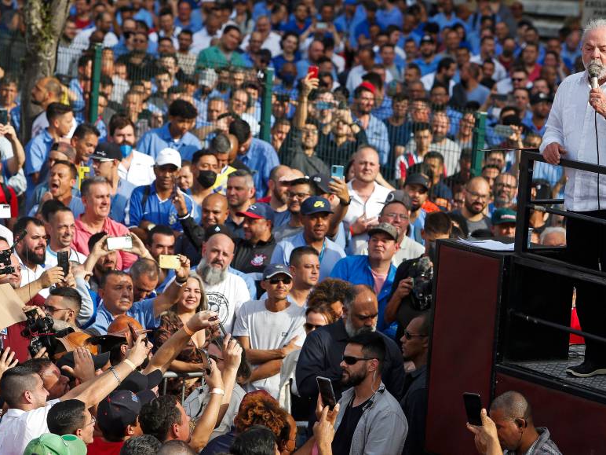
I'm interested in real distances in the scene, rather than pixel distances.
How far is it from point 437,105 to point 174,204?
7.34m

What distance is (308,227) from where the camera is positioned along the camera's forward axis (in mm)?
22188

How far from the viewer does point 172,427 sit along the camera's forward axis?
13.9m

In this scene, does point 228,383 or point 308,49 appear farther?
point 308,49

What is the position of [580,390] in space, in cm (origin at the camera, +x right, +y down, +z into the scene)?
(154, 90, 1307)

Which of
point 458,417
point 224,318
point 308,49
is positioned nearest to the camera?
point 458,417

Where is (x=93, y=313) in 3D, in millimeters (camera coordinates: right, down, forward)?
(-1764, 728, 19901)

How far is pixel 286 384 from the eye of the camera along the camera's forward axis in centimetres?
1784

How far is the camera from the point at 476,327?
14.2 metres

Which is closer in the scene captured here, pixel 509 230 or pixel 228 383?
pixel 228 383

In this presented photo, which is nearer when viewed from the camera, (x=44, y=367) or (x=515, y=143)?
(x=44, y=367)

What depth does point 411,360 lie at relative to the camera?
1736cm

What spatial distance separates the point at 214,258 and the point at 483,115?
786 centimetres

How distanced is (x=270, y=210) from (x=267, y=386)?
5987 mm

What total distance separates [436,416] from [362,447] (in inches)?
23.3

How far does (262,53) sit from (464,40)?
4.25 meters

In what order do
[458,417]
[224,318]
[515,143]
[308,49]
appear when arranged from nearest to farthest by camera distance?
[458,417] → [224,318] → [515,143] → [308,49]

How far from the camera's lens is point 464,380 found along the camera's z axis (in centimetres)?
1433

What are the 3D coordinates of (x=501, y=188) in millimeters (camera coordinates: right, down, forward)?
(2188, -425, 26069)

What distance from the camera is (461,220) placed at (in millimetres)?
22630

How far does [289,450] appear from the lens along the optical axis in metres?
14.4

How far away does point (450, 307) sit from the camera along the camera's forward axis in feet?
47.7

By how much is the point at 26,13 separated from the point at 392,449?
16.4 m
